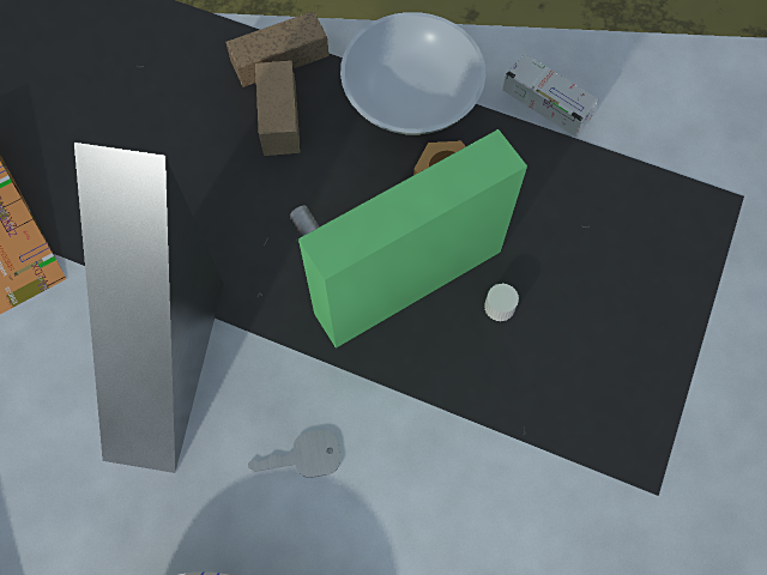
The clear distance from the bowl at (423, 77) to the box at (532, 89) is 0.7 inches.
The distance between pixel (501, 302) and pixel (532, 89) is 6.3 inches.
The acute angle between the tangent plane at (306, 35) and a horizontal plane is 1°.
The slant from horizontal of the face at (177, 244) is 90°.
